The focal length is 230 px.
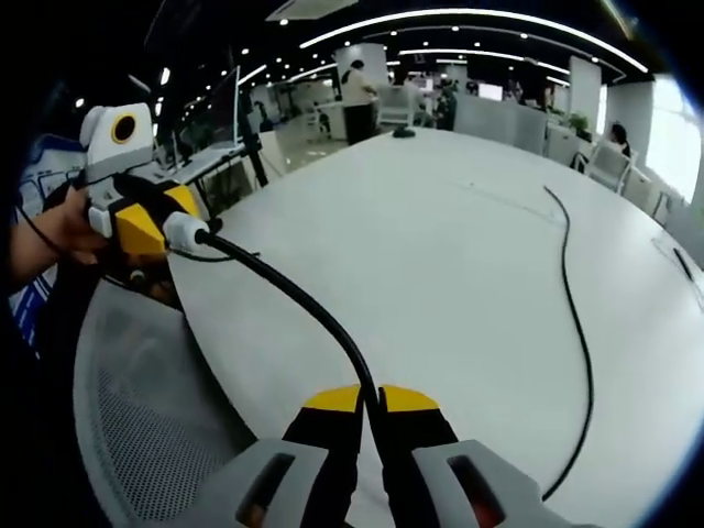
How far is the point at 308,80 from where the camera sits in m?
4.059

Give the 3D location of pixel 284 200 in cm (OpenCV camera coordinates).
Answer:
(-18.7, -17.4, 52.1)

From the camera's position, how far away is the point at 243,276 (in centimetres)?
34.6

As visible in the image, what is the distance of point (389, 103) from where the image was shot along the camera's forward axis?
93.79 inches

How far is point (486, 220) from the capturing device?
376mm

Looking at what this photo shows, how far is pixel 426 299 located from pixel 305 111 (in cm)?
582.8

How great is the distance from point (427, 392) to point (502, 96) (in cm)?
384.3

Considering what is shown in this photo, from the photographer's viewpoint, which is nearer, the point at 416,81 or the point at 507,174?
the point at 507,174

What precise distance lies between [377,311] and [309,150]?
13.620ft

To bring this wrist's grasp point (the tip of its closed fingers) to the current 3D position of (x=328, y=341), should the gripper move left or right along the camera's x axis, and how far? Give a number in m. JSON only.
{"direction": "left", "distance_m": 0.041}

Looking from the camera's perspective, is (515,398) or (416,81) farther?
(416,81)

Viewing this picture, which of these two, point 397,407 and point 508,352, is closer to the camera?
point 397,407

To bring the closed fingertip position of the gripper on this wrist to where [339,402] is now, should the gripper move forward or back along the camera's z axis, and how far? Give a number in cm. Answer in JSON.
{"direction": "back", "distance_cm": 4.3}

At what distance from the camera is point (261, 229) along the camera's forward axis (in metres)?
0.441

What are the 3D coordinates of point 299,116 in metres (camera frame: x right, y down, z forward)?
(-1.460, -3.686, 4.419)

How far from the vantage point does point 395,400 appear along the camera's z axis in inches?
3.36

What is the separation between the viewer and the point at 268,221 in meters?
0.458

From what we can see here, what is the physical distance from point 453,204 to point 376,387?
0.371 meters

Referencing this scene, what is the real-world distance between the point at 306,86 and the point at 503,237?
19.730 feet

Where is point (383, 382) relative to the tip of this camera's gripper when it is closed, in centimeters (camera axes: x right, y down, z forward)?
(1.7, 4.5, 8.3)

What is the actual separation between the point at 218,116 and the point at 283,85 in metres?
5.562

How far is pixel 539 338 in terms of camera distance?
0.207 meters

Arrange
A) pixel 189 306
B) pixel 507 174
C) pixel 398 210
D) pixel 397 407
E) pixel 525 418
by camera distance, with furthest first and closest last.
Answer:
pixel 507 174, pixel 398 210, pixel 189 306, pixel 525 418, pixel 397 407

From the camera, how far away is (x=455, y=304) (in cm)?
26.2

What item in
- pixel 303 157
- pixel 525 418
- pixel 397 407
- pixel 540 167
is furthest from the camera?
pixel 303 157

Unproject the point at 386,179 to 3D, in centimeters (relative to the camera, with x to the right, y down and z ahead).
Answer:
(6.0, -22.7, 53.3)

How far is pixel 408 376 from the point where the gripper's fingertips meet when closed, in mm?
102
